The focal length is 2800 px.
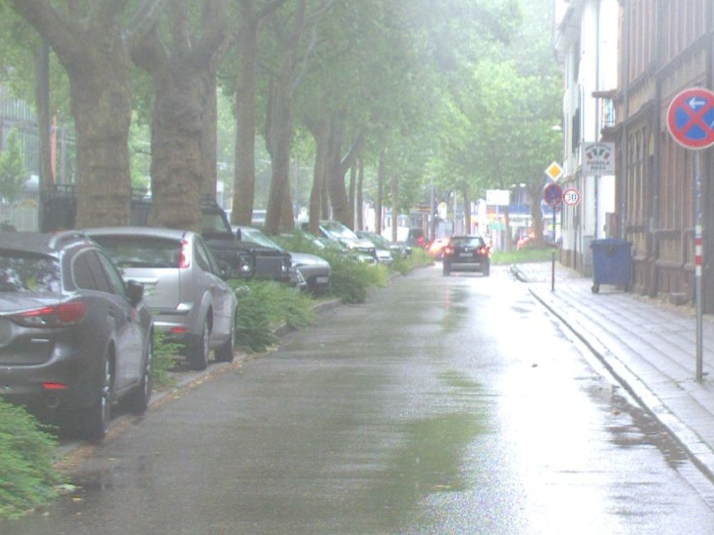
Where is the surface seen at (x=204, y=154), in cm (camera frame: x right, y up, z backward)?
(-243, 179, -4462)

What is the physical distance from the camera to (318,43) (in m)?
71.9

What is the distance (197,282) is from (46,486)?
12999 mm

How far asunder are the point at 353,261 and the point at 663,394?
34.5m

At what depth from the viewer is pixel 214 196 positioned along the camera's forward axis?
4454cm

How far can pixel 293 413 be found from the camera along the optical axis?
23.6 m

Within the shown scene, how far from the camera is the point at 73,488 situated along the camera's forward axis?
17.1 metres

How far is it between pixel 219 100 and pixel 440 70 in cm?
3411

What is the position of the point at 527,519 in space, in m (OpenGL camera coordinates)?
(0.95, -1.40, -15.60)

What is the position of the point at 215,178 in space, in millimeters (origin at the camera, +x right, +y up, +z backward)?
(-2249, 1413, -44551)

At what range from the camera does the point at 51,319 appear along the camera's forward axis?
19.4m

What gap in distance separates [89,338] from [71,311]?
0.78 feet

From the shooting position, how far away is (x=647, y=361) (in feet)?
106

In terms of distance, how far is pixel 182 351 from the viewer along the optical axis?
25.8 meters

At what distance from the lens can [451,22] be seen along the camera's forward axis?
75792mm

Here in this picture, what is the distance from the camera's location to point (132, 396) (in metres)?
20.5
